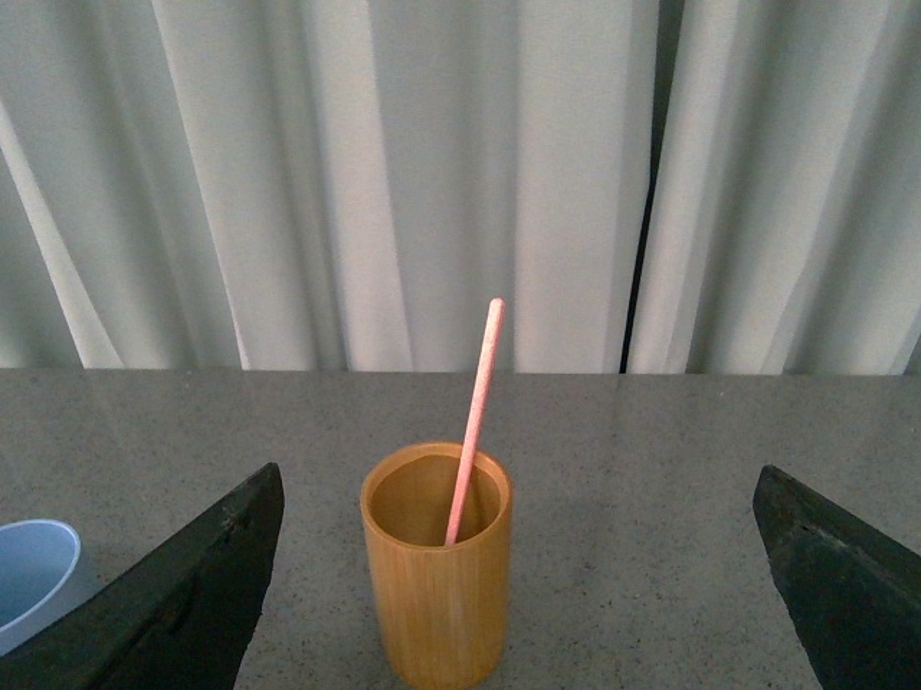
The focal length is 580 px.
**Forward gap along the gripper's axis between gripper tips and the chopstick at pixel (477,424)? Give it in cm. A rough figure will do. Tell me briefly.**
Roughly 18 centimeters ahead of the tips.

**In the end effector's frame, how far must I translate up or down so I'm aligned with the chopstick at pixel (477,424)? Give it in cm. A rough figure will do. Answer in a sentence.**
Shift 13 centimeters down.

